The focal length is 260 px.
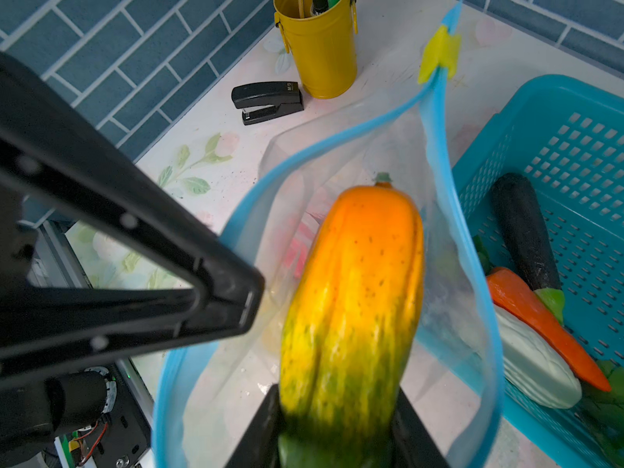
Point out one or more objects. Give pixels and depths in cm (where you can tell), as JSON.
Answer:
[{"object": "orange-to-green toy vegetable", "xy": [354, 291], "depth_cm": 6.8}, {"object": "clear crinkly plastic zip-top bag", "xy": [229, 389]}]

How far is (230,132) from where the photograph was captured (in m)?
0.46

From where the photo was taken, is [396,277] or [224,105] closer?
[396,277]

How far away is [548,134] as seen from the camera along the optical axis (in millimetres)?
262

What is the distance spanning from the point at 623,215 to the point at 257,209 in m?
0.39

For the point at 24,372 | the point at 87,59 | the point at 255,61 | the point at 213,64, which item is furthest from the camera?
the point at 213,64

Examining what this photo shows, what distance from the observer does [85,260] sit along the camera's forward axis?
45.3cm

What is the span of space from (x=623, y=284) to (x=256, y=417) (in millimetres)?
399

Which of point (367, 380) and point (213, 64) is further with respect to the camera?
point (213, 64)

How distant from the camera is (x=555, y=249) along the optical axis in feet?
0.93

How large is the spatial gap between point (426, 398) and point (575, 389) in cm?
13.2

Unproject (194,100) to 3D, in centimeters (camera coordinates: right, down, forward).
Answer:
(-22.7, -24.4, 54.6)

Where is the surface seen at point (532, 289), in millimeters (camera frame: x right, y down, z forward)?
(235, 55, 262)

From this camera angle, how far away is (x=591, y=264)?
0.887 ft

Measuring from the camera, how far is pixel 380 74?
41.5cm

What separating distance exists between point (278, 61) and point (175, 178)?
10.14 inches

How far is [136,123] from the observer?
0.50 meters

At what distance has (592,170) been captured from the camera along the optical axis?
253 mm
